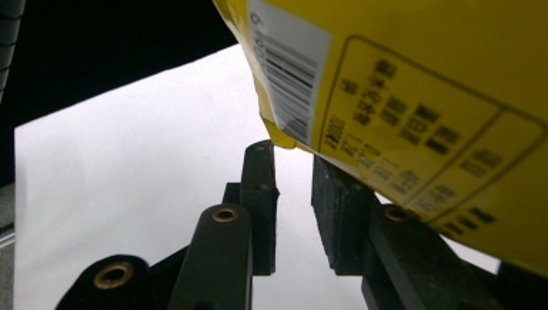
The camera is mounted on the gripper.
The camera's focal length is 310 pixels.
Q1. How big is the depth gap between the spot at x=166, y=82 and the spot at x=43, y=220, in cm? Round it.
A1. From the viewpoint, the spot at x=166, y=82 is farther than the spot at x=43, y=220 by approximately 13cm.

Q2. How big is the depth gap between the spot at x=97, y=110 and the spot at x=290, y=220, in cm? Round it.
A2. From the viewpoint, the spot at x=97, y=110 is farther than the spot at x=290, y=220 by approximately 13cm.

Q3. How big is the depth gap between the spot at x=181, y=99 and the spot at x=16, y=289, in cm? Round it.
A3. From the viewpoint, the spot at x=181, y=99 is farther than the spot at x=16, y=289 by approximately 14cm.

Q4. Looking at this photo, what's the depth of the spot at x=260, y=233, in cm? Round it.
A4. Measured from the camera, the spot at x=260, y=233 is 8cm away.

